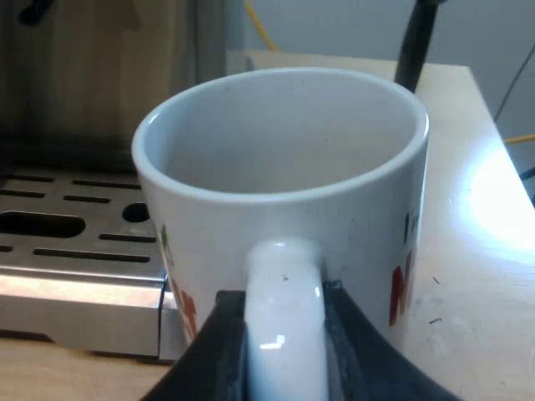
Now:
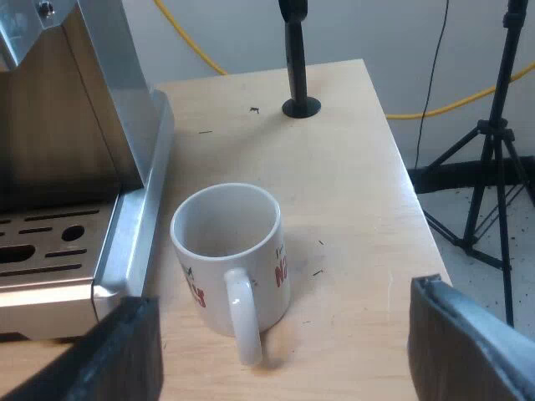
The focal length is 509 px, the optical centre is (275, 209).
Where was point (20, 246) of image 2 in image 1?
[65, 217]
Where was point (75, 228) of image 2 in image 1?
[141, 206]
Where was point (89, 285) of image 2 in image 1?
[158, 289]
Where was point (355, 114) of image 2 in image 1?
[465, 128]
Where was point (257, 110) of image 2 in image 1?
hidden
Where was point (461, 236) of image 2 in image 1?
hidden
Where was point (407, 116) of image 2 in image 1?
hidden
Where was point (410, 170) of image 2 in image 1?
hidden
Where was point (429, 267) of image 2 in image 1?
out of view
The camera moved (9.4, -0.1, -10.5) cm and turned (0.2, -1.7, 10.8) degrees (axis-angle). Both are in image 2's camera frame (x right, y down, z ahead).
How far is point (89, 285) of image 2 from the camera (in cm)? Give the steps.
Match in image 1: (158, 289)
Lens distortion: small
With the camera's turn undone = (158, 289) rotated by (-0.2, 1.7, -10.8) degrees = (191, 309)
Shift in x = 191 - 89 = 102 px
Pixels from centre = 191 - 275 = -84 px
Depth = (focal length * move right - pixels from centre * move ahead) / shift = (509 * 9.4 - (-84) * (-10.5)) / 102 = (4784.6 - 882) / 102 = 3902.6 / 102 = 38.3 cm
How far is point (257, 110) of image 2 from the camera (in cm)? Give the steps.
Match in image 1: hidden, so can't triangulate
Depth by eye: about 66.3 cm
